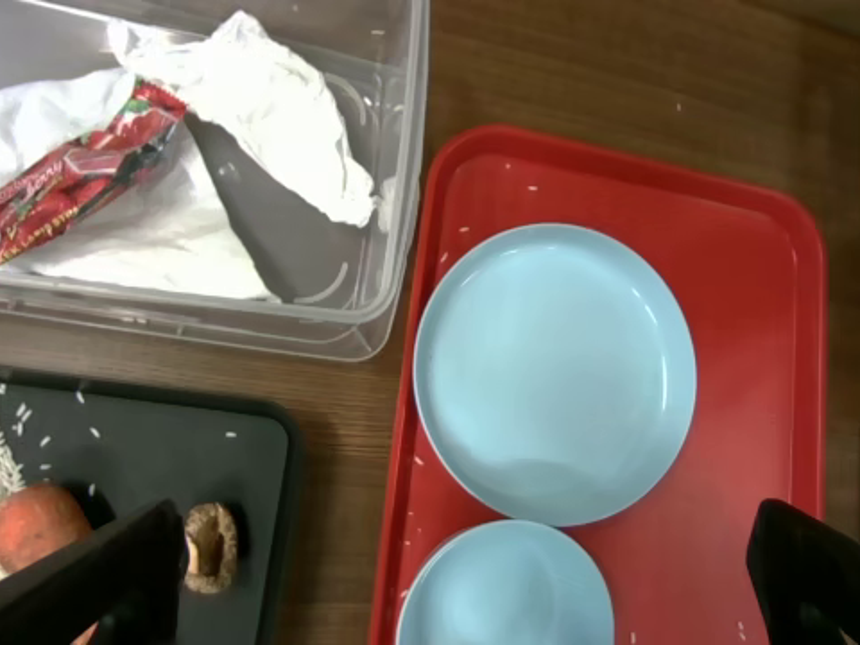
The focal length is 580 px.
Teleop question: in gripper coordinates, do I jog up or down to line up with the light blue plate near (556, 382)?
down
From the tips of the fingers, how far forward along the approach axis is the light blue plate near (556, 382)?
248 mm
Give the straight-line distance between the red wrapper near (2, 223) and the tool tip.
301 mm
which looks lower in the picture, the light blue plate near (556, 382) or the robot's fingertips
the robot's fingertips
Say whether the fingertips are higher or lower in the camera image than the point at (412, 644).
higher
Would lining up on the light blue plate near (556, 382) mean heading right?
yep
